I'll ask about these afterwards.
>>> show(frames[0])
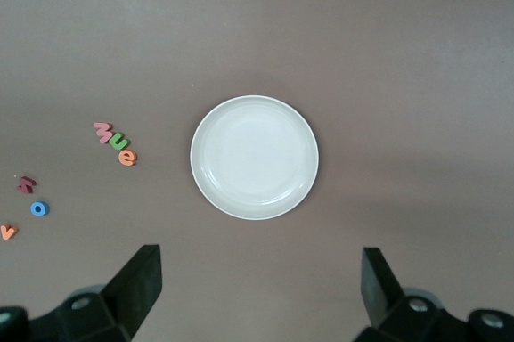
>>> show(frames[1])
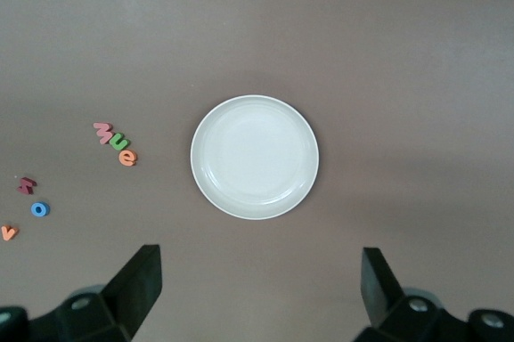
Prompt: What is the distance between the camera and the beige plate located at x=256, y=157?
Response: 553 millimeters

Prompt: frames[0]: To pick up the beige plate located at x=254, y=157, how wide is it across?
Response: 202 millimeters

